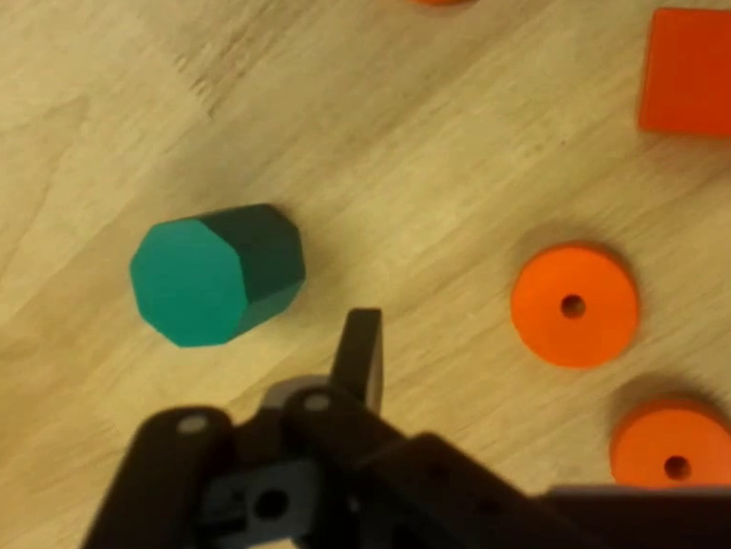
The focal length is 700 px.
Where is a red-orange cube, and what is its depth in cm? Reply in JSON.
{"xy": [721, 74], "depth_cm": 16.1}
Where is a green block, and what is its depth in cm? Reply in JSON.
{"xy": [188, 284], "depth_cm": 20.0}
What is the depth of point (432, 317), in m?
0.224
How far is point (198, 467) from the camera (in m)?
0.098
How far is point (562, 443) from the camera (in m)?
0.221
